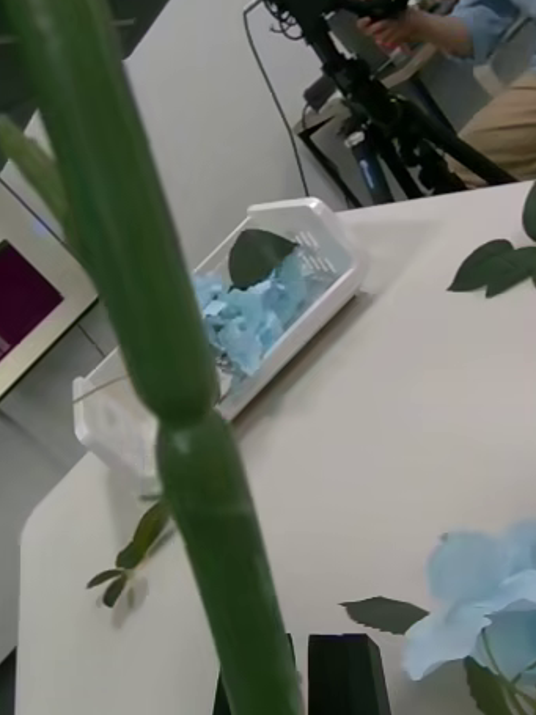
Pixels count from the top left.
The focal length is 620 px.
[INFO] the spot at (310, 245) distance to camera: 766 mm
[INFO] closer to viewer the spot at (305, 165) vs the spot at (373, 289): the spot at (373, 289)
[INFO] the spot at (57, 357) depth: 2289 mm
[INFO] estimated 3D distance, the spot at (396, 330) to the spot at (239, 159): 1969 mm
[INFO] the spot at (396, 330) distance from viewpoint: 599 mm
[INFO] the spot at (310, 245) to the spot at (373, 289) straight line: 111 mm
